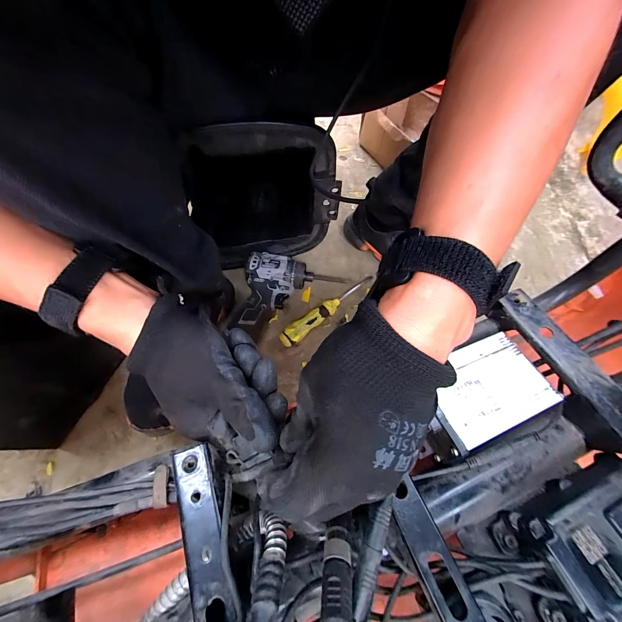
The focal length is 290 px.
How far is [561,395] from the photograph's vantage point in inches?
9.00

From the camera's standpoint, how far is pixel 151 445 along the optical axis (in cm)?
41.6

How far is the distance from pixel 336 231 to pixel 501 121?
44.6cm

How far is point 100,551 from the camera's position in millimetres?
237

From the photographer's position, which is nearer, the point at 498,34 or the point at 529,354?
the point at 498,34

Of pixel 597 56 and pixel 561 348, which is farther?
pixel 561 348

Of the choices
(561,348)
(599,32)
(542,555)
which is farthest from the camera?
(561,348)

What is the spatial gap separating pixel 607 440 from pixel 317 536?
0.224m

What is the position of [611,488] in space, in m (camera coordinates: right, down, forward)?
(0.201, 0.119, 0.197)

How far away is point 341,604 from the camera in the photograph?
0.135m

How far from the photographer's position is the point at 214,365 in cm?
19.5

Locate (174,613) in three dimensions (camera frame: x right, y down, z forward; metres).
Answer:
(-0.083, 0.182, 0.176)

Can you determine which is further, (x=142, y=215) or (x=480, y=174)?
(x=142, y=215)

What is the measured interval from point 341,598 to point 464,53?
0.295 meters

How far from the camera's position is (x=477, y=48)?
16.2 centimetres

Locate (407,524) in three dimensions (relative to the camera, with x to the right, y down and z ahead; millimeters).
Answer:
(60, 133, 182)

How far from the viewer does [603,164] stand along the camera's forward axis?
0.235 m

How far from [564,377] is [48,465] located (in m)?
0.622

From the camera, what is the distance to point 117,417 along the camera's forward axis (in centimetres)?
43.0

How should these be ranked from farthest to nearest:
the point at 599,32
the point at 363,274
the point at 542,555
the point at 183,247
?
1. the point at 363,274
2. the point at 183,247
3. the point at 542,555
4. the point at 599,32

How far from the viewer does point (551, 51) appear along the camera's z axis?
0.143 meters

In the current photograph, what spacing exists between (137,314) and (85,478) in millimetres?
360

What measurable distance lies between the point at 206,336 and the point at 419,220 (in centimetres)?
15.6
